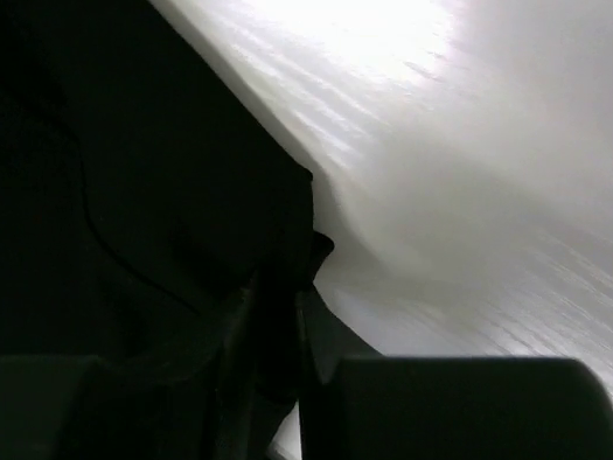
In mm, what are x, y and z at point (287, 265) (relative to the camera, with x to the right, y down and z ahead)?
(-6, 12, 149)

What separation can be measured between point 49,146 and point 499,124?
0.155m

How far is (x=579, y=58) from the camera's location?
106 millimetres

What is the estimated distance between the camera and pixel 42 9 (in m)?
0.149

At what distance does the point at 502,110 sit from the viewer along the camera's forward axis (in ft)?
0.380

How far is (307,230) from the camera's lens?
144 mm

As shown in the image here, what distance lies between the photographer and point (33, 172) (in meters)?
0.176

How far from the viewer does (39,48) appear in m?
0.154

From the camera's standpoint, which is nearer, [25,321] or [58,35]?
[58,35]

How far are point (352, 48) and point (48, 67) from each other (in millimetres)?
107

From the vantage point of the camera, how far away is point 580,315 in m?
0.128

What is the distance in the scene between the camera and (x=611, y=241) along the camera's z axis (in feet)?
0.388

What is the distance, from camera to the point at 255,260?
6.05 inches

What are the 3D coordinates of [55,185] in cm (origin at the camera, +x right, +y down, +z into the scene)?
(-9.7, -1.7, 17.4)

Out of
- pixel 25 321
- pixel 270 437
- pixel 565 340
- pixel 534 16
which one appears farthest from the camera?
pixel 25 321

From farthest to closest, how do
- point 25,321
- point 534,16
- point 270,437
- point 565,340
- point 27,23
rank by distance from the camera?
point 25,321 → point 270,437 → point 27,23 → point 565,340 → point 534,16

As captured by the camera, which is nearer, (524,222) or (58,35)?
(524,222)

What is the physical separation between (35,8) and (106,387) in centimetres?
15.8

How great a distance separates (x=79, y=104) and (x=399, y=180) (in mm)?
112

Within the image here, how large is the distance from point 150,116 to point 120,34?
0.089 feet

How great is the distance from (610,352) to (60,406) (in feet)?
0.459

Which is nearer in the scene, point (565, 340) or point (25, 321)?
point (565, 340)

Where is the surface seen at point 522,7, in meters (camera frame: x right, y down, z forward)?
(0.051, -0.052, 0.107)
